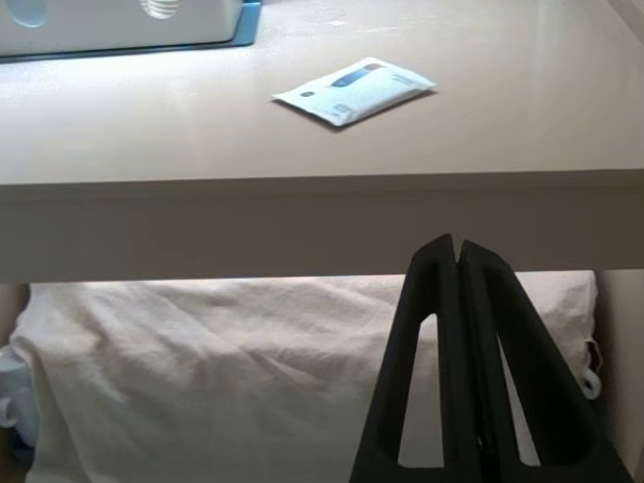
For pixel (6, 425) and pixel (154, 113), how much farther from the camera is the first? [mm] Number only. 217
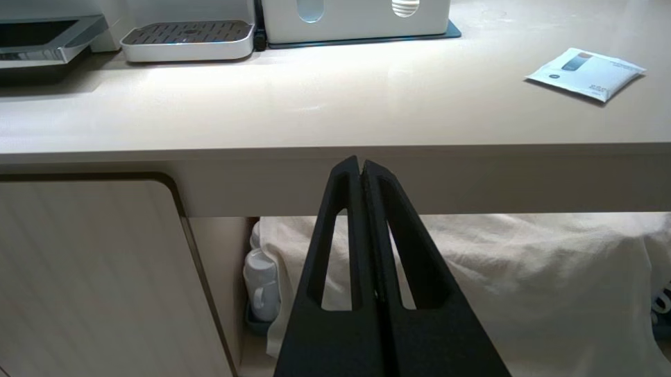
For pixel (603, 33) and pixel (576, 204), how much farther from the camera is the first? [mm] Number only. 180
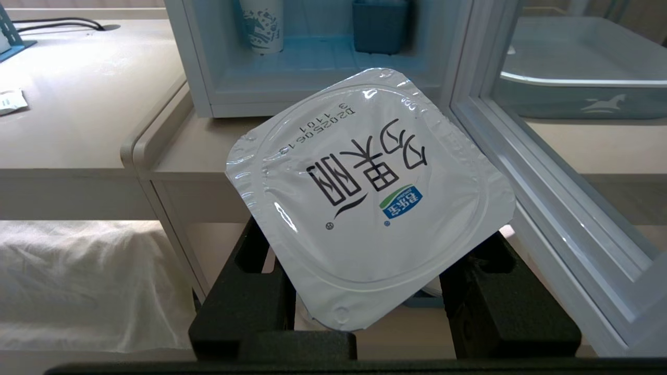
For pixel (37, 323) and pixel (649, 50), how much farther from the camera is the first? [mm] Number only. 179
